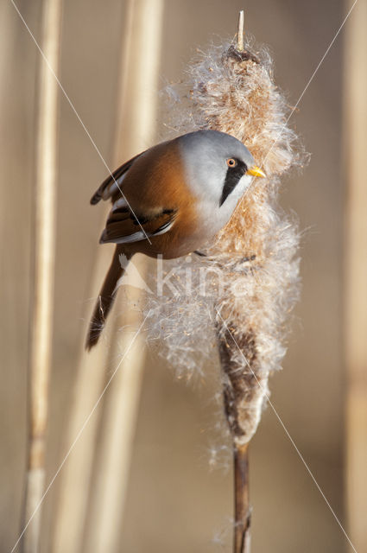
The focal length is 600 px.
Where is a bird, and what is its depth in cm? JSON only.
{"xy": [170, 204], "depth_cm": 25.2}
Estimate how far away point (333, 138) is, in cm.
35.2
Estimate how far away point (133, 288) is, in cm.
29.0
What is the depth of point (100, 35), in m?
0.363
